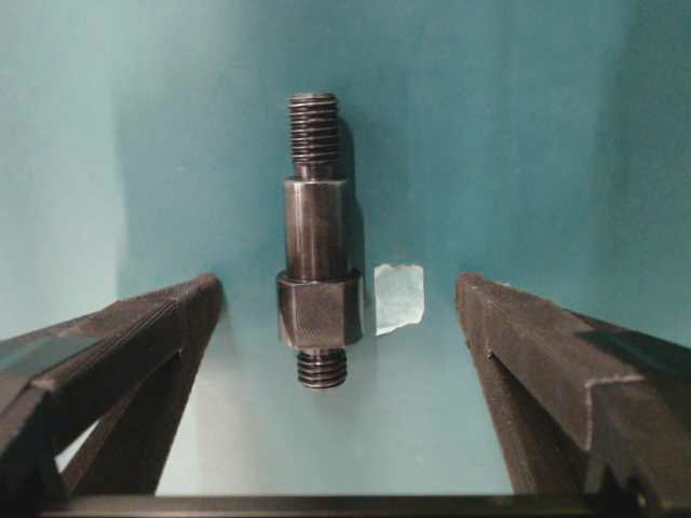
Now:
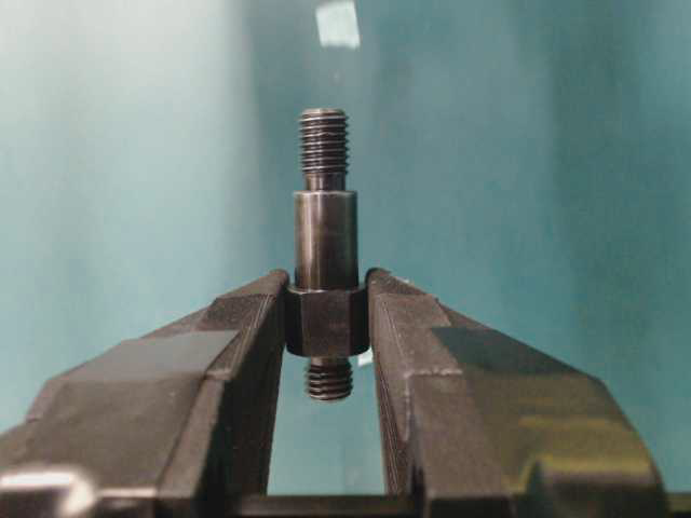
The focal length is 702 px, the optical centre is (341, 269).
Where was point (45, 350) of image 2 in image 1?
out of view
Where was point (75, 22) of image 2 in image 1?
out of view
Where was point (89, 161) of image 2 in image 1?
out of view
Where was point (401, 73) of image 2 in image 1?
[450, 23]
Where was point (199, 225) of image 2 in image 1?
[152, 222]
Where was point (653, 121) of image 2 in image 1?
out of view
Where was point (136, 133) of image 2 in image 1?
[52, 82]
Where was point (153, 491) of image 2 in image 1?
out of view
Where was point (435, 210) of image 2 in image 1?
[473, 225]
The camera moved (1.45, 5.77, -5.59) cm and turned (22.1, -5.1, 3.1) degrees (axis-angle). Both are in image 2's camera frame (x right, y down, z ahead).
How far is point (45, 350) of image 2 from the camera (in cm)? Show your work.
Same point in image 1: out of view, so can't triangulate
Estimated depth ≈ 18.9 cm
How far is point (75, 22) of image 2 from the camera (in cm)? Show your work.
Same point in image 1: out of view, so can't triangulate
Estimated depth ≈ 19.6 cm
